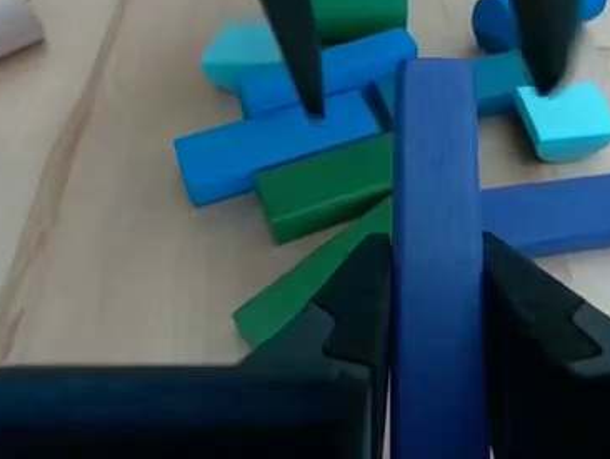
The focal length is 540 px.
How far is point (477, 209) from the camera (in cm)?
9.2
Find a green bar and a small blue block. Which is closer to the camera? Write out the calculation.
Green bar: at (317, 192), depth ≈ 19.3 cm
Small blue block: at (569, 119), depth ≈ 21.7 cm
Depths: 19.3 < 21.7
Answer: green bar
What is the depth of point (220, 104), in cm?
23.2
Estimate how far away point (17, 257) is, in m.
0.184
